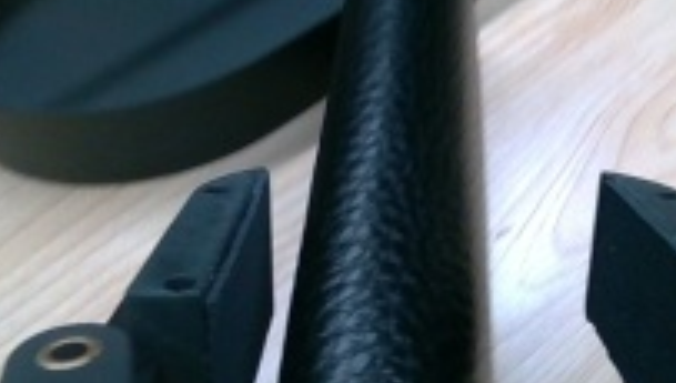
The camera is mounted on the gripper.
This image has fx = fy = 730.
From where the picture was taken, pixel column 138, row 151 is about 21.6 cm away.
Straight-line distance, the long black leather case at column 401, row 171 to pixel column 611, row 64: 18.4 cm.
From the viewpoint of this photo, the long black leather case at column 401, row 171 is 7.6 cm away.
Checking pixel column 104, row 224 against pixel column 11, row 31, the one with less depth is pixel column 104, row 224.
Pixel column 537, row 81 lies at roughly 23.4 cm from the camera.
